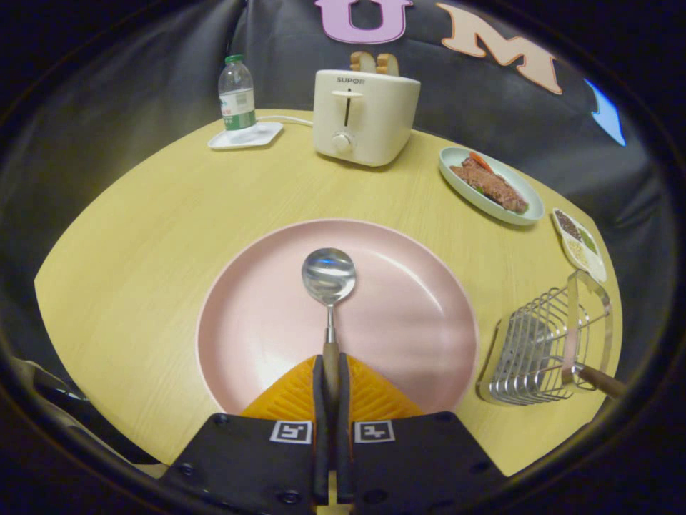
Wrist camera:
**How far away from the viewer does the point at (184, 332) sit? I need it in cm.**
It's 15.9 centimetres away.

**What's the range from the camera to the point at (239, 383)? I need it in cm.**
The camera is 13.0 centimetres from the point at (239, 383).

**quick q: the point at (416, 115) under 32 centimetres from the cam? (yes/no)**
No.

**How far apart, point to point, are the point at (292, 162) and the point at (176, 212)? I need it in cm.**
Approximately 19.1 centimetres.

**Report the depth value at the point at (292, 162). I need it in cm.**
It's about 32.7 centimetres away.

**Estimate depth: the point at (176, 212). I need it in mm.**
Somewhere near 251 millimetres.

